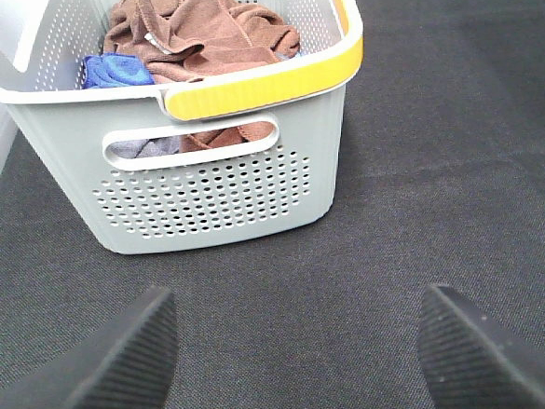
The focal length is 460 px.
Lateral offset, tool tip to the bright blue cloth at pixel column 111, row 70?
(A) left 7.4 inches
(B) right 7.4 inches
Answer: A
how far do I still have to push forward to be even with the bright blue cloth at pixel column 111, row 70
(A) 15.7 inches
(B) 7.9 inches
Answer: A
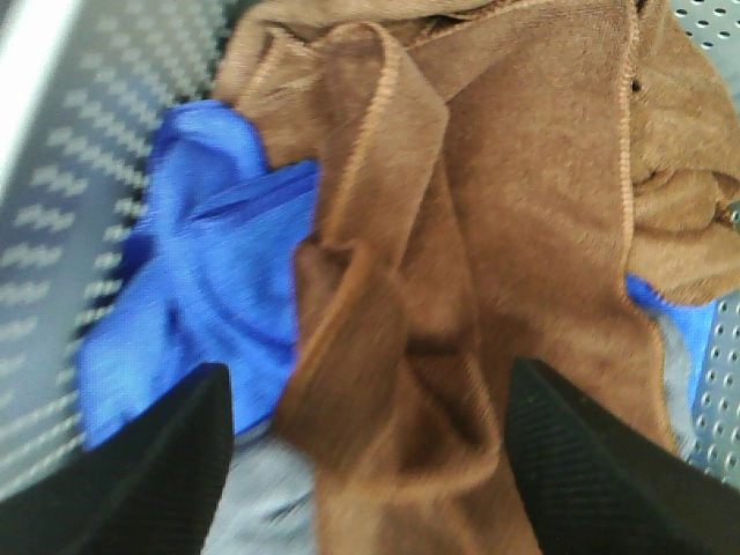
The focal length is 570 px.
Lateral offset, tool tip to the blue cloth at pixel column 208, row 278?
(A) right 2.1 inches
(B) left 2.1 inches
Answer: B
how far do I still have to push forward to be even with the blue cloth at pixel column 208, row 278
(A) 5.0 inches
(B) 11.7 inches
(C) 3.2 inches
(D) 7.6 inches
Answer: C
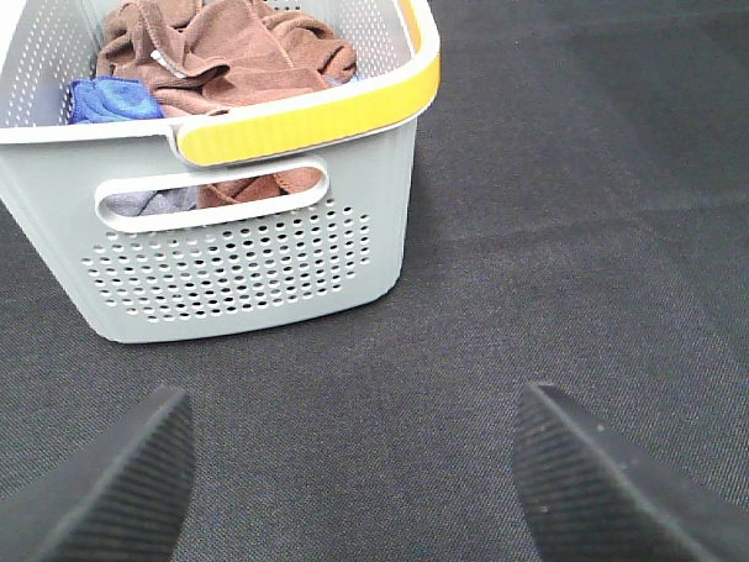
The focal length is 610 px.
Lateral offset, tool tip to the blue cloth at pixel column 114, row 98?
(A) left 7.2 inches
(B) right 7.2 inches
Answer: A
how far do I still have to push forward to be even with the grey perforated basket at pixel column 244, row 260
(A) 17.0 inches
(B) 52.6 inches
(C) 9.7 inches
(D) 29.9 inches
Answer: C
